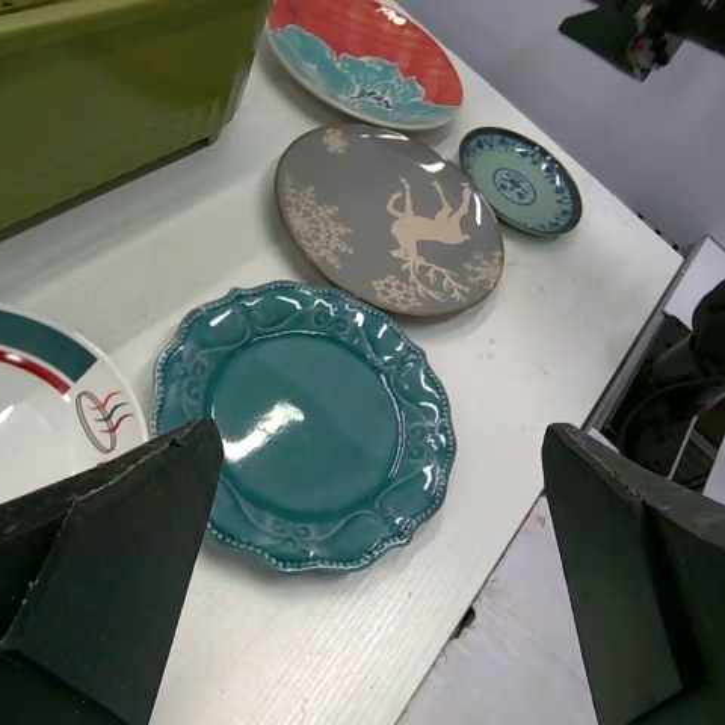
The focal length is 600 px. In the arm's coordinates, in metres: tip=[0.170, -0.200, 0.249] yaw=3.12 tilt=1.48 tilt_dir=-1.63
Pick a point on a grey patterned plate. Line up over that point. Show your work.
Grey patterned plate: at (385, 215)
Spot straight below the gripper: (220, 612)
Offset right in the image ≈ 0.084 m
Offset up in the image ≈ 0.341 m
Image right, in the arm's axes = (cos(yaw), sin(yaw)) = (cos(3.12), sin(3.12)) = (-1.000, 0.022)
Image up, in the arm's axes = (-sin(yaw), cos(yaw)) = (-0.022, -1.000)
Move = offset right × image right + offset up × image up = 0.084 × (-1.000, 0.022) + 0.341 × (-0.022, -1.000) = (-0.092, -0.339) m
Goal = tip + move = (0.170, -0.200) + (-0.092, -0.339) = (0.078, -0.539) m
Distance to move = √((-0.092)² + (-0.339)²) = 0.351 m
Lined up before moving (within 0.02 m)? 0.351 ≥ 0.02, so no
